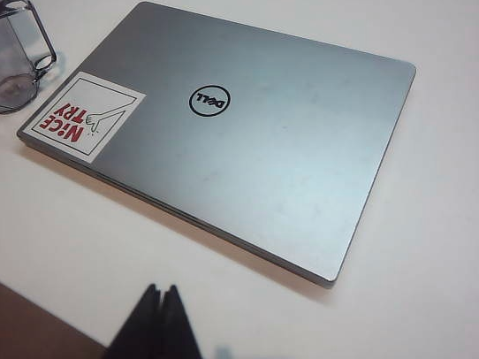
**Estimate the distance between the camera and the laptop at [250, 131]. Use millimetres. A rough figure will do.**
362 millimeters

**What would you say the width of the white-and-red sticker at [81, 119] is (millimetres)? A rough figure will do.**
89 millimeters

